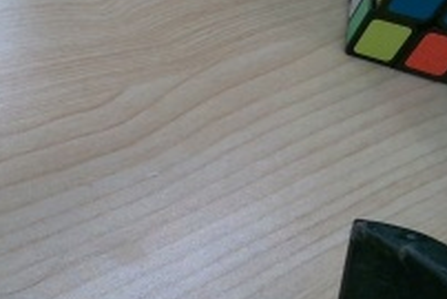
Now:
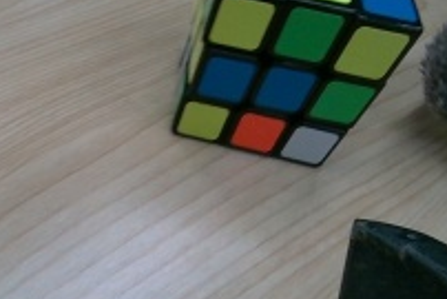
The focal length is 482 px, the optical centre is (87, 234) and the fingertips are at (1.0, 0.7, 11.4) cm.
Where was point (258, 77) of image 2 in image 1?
out of view
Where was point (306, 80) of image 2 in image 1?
out of view
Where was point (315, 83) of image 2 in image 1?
out of view
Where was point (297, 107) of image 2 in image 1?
out of view
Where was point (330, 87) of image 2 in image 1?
out of view
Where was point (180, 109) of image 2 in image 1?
[362, 27]
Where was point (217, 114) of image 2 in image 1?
[399, 33]
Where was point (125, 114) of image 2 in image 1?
[300, 33]
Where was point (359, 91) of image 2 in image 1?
out of view
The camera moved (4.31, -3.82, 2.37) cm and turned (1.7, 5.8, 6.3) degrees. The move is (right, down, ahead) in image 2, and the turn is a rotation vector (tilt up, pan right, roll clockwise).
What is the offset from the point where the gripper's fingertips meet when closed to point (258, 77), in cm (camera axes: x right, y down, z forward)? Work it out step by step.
Same point in image 1: out of view, so can't triangulate
Depth by eye ≈ 14.7 cm
Right of the camera = (x − centre x) × depth ÷ focal length = (258 − 87) × 14.7 ÷ 482 = 5.2 cm
Down from the camera = (y − centre y) × depth ÷ focal length = (77 − 234) × 14.7 ÷ 482 = -4.8 cm
Offset = (right, down, depth) − fingertips = (5.2, -4.8, 14.7) − (1.0, 0.7, 11.4) = (4.2, -5.5, 3.3) cm
Between the fingers? no
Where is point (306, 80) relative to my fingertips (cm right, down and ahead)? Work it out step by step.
Same point in image 1: out of view, so can't triangulate
Depth by eye ≈ 14.6 cm
Right of the camera = (x − centre x) × depth ÷ focal length = (306 − 87) × 14.6 ÷ 482 = 6.6 cm
Down from the camera = (y − centre y) × depth ÷ focal length = (80 − 234) × 14.6 ÷ 482 = -4.7 cm
Offset = (right, down, depth) − fingertips = (6.6, -4.7, 14.6) − (1.0, 0.7, 11.4) = (5.6, -5.4, 3.2) cm
Between the fingers? no
